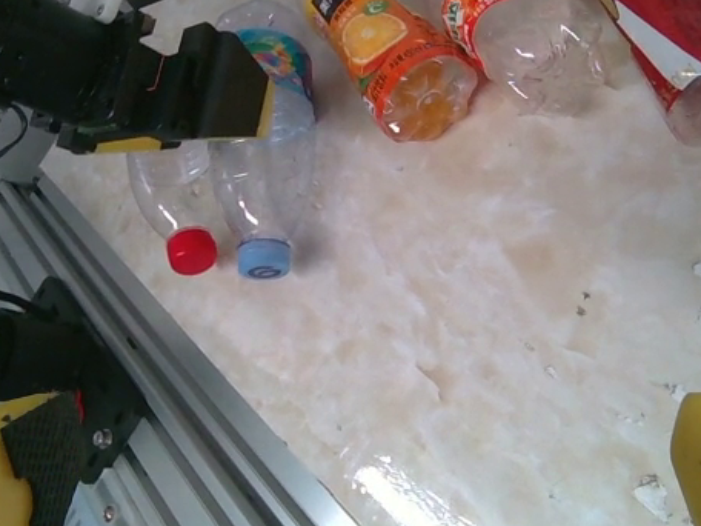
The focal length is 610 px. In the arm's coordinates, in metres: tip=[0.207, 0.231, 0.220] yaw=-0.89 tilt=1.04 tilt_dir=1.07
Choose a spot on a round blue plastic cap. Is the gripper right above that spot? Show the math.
Round blue plastic cap: pixel (262, 259)
Where the gripper would land: (649, 472)
Error right in the picture ≈ -0.182 m
Error up in the picture ≈ 0.118 m
Picture right, in the arm's axes = (cos(yaw), sin(yaw)) = (cos(-0.89), sin(-0.89)) = (0.629, -0.777)
Picture up, in the arm's axes = (-sin(yaw), cos(yaw)) = (0.777, 0.629)
Move = error right × picture right + error up × picture up = -0.182 × (0.629, -0.777) + 0.118 × (0.777, 0.629) = (-0.023, 0.216) m
New position = tip + move = (0.207, 0.231) + (-0.023, 0.216) = (0.184, 0.447) m
Distance to move = √((-0.023)² + 0.216²) = 0.217 m
Lined up (within 0.02 m)? 0.217 ≥ 0.02, so no
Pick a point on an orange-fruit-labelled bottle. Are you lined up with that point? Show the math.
Orange-fruit-labelled bottle: pixel (412, 74)
Where the gripper would land: (649, 472)
Error right in the picture ≈ -0.069 m
Error up in the picture ≈ 0.194 m
Picture right, in the arm's axes = (cos(yaw), sin(yaw)) = (cos(-0.89), sin(-0.89)) = (0.629, -0.777)
Picture up, in the arm's axes = (-sin(yaw), cos(yaw)) = (0.777, 0.629)
Move = error right × picture right + error up × picture up = -0.069 × (0.629, -0.777) + 0.194 × (0.777, 0.629) = (0.107, 0.176) m
New position = tip + move = (0.207, 0.231) + (0.107, 0.176) = (0.314, 0.407) m
Distance to move = √(0.107² + 0.176²) = 0.206 m
Lined up (within 0.02 m)? 0.206 ≥ 0.02, so no
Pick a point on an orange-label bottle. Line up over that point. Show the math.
Orange-label bottle: pixel (375, 34)
Where the gripper would land: (649, 472)
Error right in the picture ≈ -0.089 m
Error up in the picture ≈ 0.228 m
Picture right, in the arm's axes = (cos(yaw), sin(yaw)) = (cos(-0.89), sin(-0.89)) = (0.629, -0.777)
Picture up, in the arm's axes = (-sin(yaw), cos(yaw)) = (0.777, 0.629)
Move = error right × picture right + error up × picture up = -0.089 × (0.629, -0.777) + 0.228 × (0.777, 0.629) = (0.121, 0.213) m
New position = tip + move = (0.207, 0.231) + (0.121, 0.213) = (0.328, 0.444) m
Distance to move = √(0.121² + 0.213²) = 0.245 m
Lined up before the move (within 0.02 m)? 0.245 ≥ 0.02, so no
